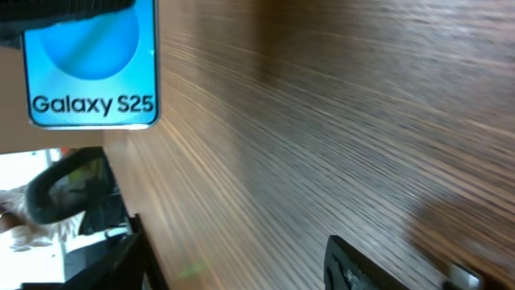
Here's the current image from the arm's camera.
In this image, the phone located at (92, 61) sits on the gripper's left.
The forward offset of the phone located at (92, 61) from the gripper's fingertips along the tool axis is 3 in.
Judging by the wrist camera, the tool tip reaches alignment with the phone located at (92, 61) by moving up.
